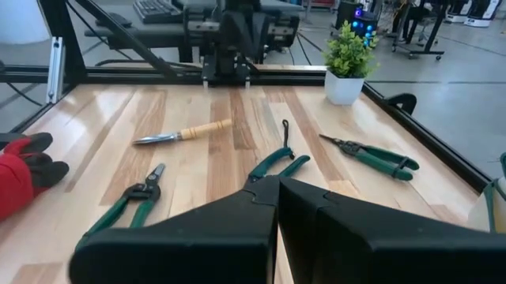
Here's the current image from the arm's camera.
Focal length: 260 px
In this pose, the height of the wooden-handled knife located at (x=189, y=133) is 2.1 cm.
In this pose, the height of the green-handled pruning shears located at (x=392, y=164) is 1.7 cm.
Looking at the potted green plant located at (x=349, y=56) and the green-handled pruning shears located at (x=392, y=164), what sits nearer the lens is the green-handled pruning shears.
